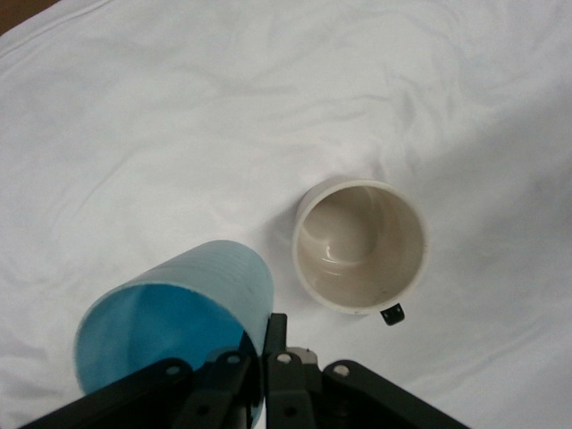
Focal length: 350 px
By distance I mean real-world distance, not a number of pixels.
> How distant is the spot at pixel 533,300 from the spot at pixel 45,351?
approximately 46.4 centimeters
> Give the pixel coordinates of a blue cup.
171,323
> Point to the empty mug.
359,246
